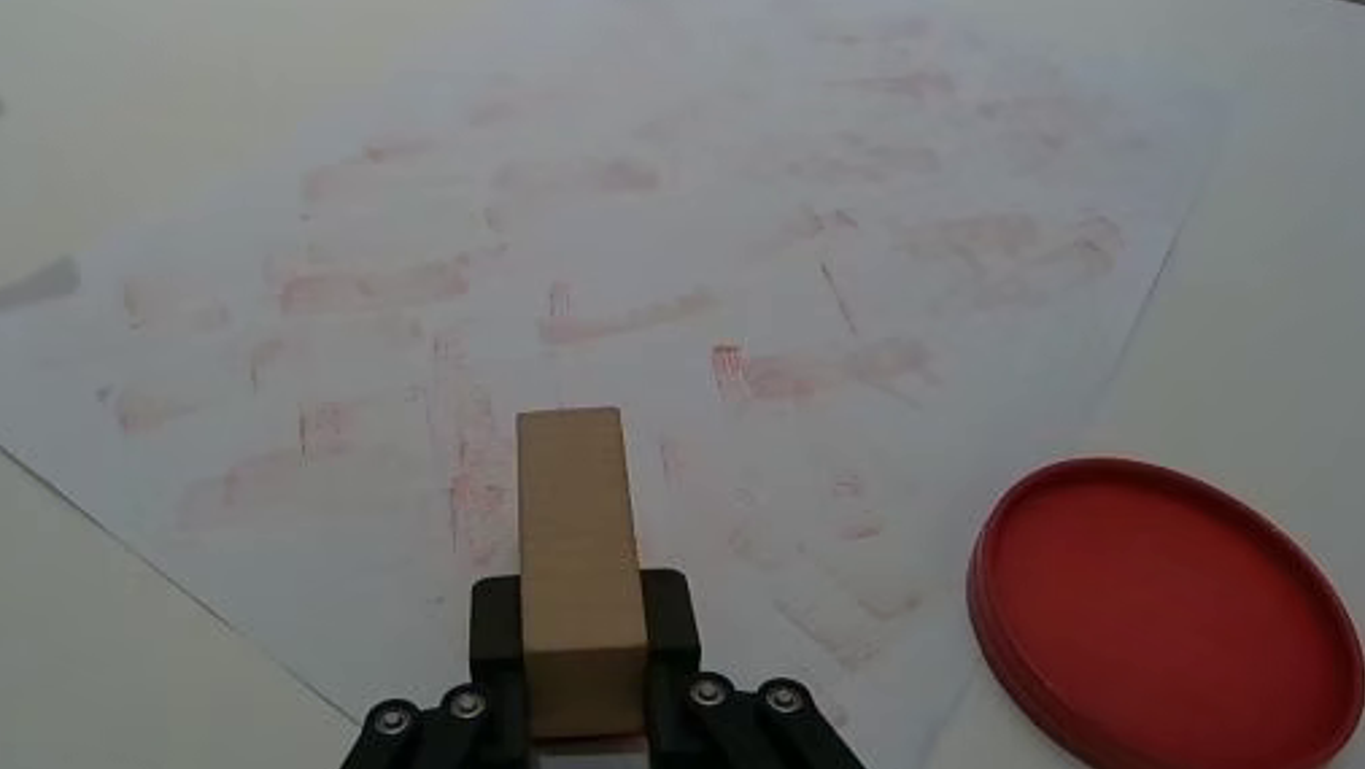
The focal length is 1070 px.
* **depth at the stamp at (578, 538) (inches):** 6.6
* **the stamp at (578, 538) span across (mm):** 18
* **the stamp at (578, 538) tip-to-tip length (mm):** 53
